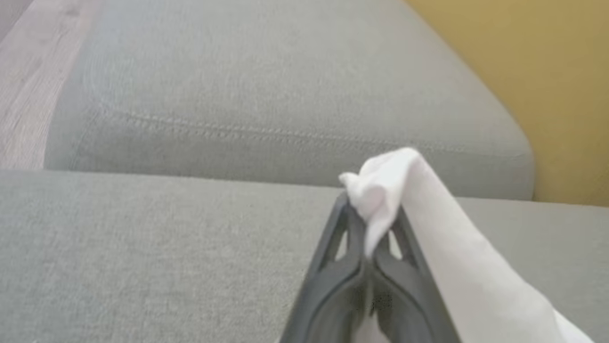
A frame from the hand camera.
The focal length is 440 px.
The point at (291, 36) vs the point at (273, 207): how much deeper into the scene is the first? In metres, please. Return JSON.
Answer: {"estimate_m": 0.245}
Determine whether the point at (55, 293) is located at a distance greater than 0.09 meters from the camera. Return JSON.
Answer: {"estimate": true}
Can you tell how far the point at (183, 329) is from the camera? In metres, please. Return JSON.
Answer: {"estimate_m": 0.204}
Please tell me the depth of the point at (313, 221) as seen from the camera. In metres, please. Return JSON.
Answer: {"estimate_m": 0.285}
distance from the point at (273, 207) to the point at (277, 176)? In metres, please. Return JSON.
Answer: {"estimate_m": 0.147}
